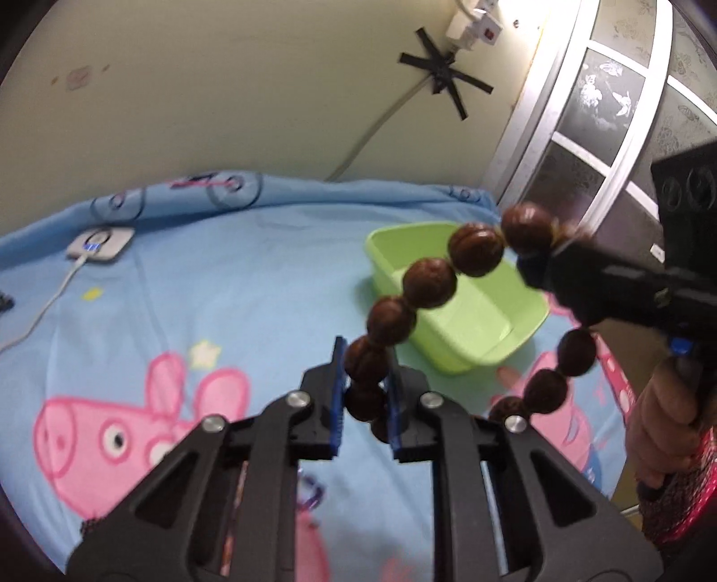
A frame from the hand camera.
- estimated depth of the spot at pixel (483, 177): 58 centimeters
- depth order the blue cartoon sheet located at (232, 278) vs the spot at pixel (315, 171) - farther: the spot at pixel (315, 171)
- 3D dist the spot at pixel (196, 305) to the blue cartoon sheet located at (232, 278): 5 centimeters
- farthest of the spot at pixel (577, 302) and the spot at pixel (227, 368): the spot at pixel (227, 368)
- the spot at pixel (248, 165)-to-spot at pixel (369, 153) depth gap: 8 centimeters
